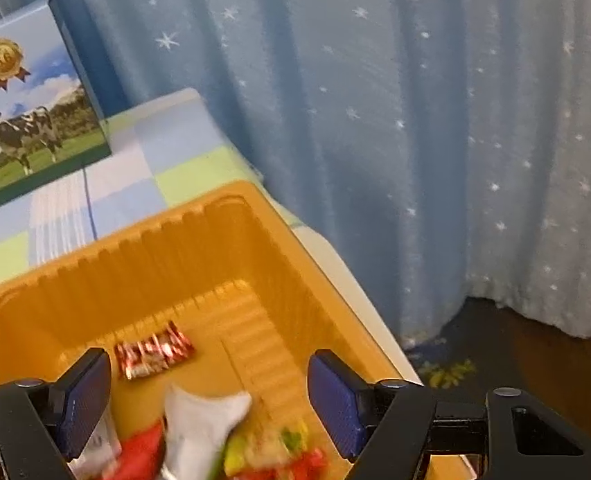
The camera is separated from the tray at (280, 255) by 31.6 centimeters.
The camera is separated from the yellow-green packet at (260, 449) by 26.7 centimeters.
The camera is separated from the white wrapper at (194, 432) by 27.0 centimeters.
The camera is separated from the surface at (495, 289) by 120.0 centimeters.
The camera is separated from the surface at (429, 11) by 76.4 centimeters.
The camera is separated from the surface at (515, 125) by 92.4 centimeters.
